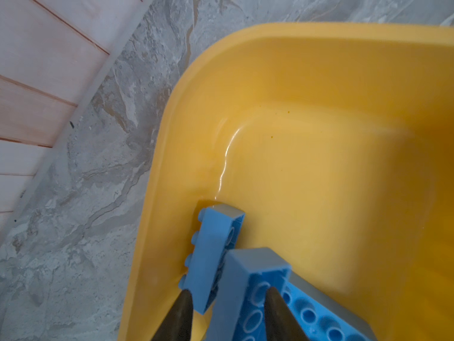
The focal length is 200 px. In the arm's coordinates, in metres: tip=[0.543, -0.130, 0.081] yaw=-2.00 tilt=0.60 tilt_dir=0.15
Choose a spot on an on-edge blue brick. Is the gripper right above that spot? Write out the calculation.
On-edge blue brick: at (256, 269)
Spot straight below the gripper: (232, 292)
Gap right in the picture ≈ 0.012 m
Gap up in the picture ≈ 0.012 m
Picture right, in the arm's axes = (cos(yaw), sin(yaw)) = (cos(-2.00), sin(-2.00)) = (-0.416, -0.909)
Picture up, in the arm's axes = (-sin(yaw), cos(yaw)) = (0.909, -0.416)
Move = gap right × picture right + gap up × picture up = 0.012 × (-0.416, -0.909) + 0.012 × (0.909, -0.416) = (0.006, -0.016) m
Target = tip + move = (0.543, -0.130) + (0.006, -0.016) = (0.549, -0.146) m
Distance to move = √(0.006² + (-0.016)²) = 0.017 m
Lined up (within 0.02 m)? 0.017 < 0.02, so yes
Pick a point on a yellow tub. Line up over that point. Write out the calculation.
Yellow tub: at (350, 130)
Spot straight below the gripper: (232, 292)
Gap right in the picture ≈ 0.064 m
Gap up in the picture ≈ 0.084 m
Picture right, in the arm's axes = (cos(yaw), sin(yaw)) = (cos(-2.00), sin(-2.00)) = (-0.416, -0.909)
Picture up, in the arm's axes = (-sin(yaw), cos(yaw)) = (0.909, -0.416)
Move = gap right × picture right + gap up × picture up = 0.064 × (-0.416, -0.909) + 0.084 × (0.909, -0.416) = (0.050, -0.093) m
Target = tip + move = (0.543, -0.130) + (0.050, -0.093) = (0.593, -0.223) m
Distance to move = √(0.050² + (-0.093)²) = 0.106 m
Lined up to begin with (within 0.02 m)? 0.106 ≥ 0.02, so no
